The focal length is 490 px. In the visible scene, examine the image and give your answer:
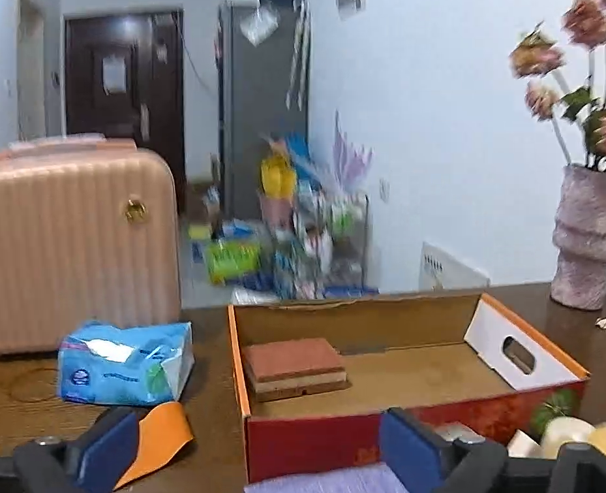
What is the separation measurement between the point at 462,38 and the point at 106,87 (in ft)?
12.543

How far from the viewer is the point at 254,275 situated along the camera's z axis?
115.31 inches

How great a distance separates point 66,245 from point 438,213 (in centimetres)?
139.2

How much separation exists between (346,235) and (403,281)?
0.352 m

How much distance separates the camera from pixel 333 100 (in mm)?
2659

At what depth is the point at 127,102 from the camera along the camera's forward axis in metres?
4.368

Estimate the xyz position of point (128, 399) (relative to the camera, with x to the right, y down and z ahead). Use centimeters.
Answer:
(-17.3, 15.0, 44.4)

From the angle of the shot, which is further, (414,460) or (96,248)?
(96,248)

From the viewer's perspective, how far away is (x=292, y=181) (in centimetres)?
277.1

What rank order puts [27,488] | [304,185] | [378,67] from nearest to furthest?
[27,488] < [378,67] < [304,185]

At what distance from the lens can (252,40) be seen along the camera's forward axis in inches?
115.15

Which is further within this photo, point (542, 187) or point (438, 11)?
point (438, 11)

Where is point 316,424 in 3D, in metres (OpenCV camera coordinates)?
(0.011, 0.130, 0.341)

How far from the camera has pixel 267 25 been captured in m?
2.922

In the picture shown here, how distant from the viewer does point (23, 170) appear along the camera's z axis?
1.573 ft

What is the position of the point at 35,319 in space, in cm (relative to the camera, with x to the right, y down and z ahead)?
(-31.7, 8.2, 51.3)

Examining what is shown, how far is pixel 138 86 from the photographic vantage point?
4.362 meters

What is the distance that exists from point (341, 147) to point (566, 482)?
8.456ft

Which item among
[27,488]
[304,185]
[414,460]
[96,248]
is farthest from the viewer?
[304,185]

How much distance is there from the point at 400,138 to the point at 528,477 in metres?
1.939

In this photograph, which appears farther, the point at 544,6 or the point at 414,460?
the point at 544,6

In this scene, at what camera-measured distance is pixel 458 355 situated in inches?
22.92

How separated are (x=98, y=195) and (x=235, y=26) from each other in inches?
107.91
